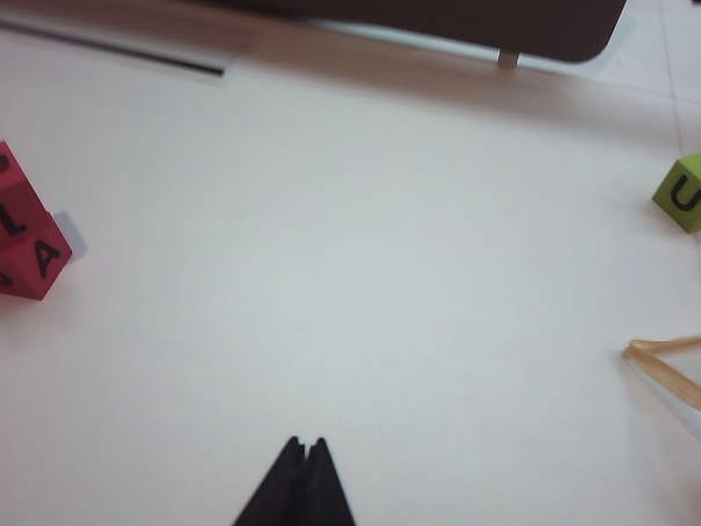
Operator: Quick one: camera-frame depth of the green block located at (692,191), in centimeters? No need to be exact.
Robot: approximately 48 cm
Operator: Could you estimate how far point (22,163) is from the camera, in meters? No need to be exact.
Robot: approximately 0.52 m
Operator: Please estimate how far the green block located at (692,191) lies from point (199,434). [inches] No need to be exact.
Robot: approximately 18 in
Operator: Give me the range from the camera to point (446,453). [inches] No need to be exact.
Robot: approximately 14 in
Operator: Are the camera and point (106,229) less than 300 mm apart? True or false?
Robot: false
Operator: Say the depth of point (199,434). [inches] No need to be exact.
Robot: approximately 14 in
